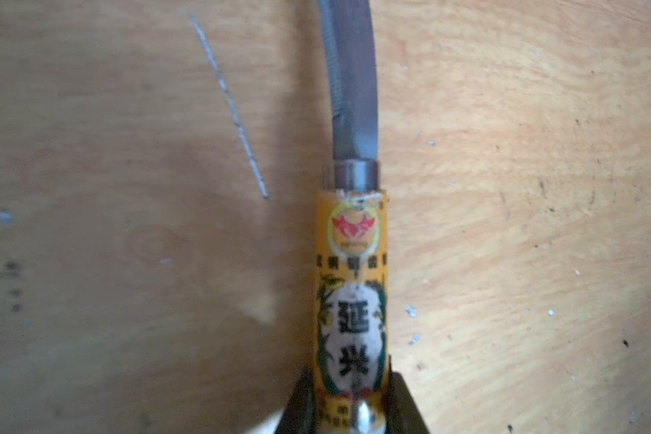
Please report the distance between the fingertips and the small sickle at column 351, row 300. Answer in centimetres.
=> The gap is 3.7 cm.
